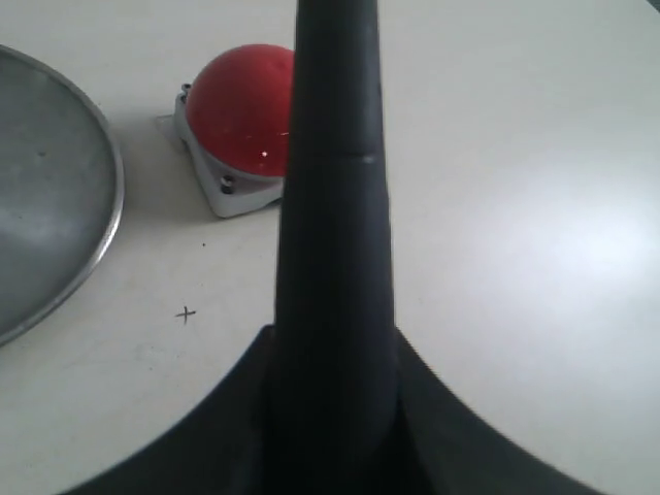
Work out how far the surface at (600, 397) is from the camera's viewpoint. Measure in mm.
around 328 millimetres
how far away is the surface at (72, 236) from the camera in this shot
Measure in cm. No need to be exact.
around 27 centimetres
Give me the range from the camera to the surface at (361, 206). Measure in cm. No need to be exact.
around 8 centimetres
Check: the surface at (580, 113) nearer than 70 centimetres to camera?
yes
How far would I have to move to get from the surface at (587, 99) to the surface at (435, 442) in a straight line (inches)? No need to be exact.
around 21 inches
